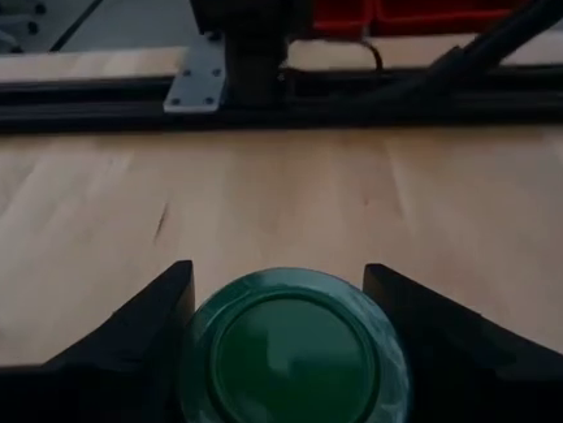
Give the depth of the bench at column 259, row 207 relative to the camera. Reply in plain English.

The bench at column 259, row 207 has a depth from the camera of 30.9 cm.

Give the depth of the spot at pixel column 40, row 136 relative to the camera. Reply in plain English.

The spot at pixel column 40, row 136 has a depth from the camera of 38.5 cm.

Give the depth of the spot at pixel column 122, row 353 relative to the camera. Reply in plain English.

The spot at pixel column 122, row 353 has a depth from the camera of 6.1 cm.

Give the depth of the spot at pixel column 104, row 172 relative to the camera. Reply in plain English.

The spot at pixel column 104, row 172 has a depth from the camera of 34.4 cm.

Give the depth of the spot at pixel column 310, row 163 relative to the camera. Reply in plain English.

The spot at pixel column 310, row 163 has a depth from the camera of 34.5 cm.

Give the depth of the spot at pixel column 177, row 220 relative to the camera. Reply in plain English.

The spot at pixel column 177, row 220 has a depth from the camera of 30.2 cm.

